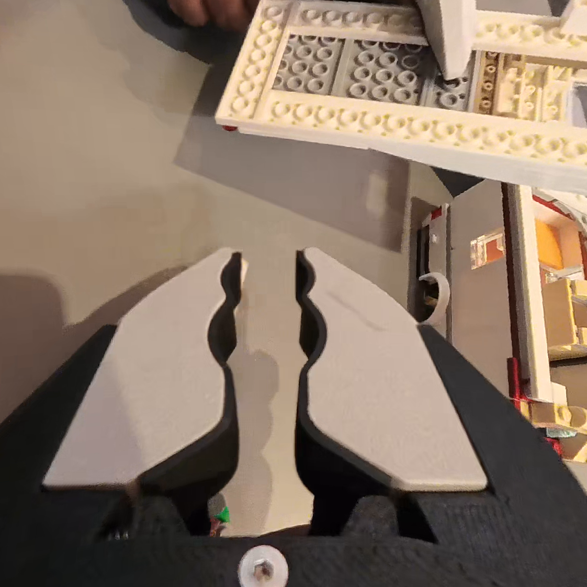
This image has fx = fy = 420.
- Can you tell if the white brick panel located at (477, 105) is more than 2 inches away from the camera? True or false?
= True
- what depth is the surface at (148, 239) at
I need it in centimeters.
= 18.3
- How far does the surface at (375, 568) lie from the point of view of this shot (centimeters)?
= 5.2
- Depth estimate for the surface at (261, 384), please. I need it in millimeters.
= 189
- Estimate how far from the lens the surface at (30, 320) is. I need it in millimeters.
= 154
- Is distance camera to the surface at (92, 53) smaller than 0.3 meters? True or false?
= True
